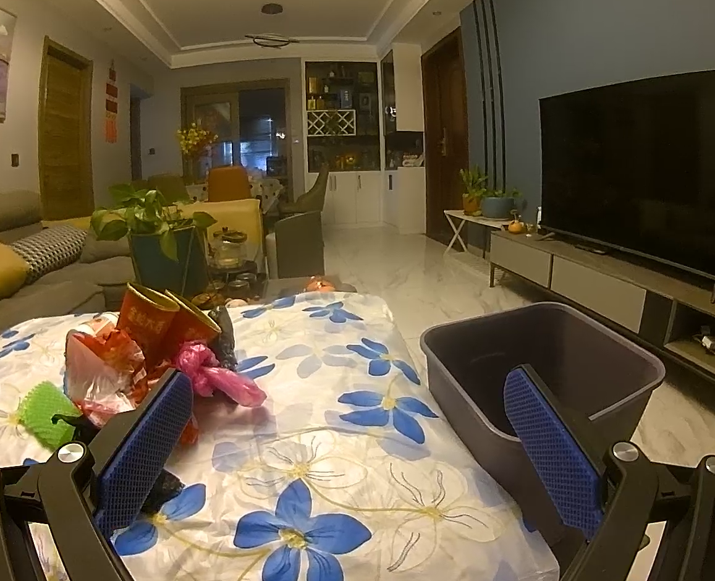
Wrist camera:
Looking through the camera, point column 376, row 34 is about 4.15 m away.
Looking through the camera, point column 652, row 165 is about 1.27 m away.
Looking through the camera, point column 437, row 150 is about 4.22 m away.
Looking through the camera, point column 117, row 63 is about 3.15 m away.
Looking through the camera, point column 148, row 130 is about 4.44 m away.
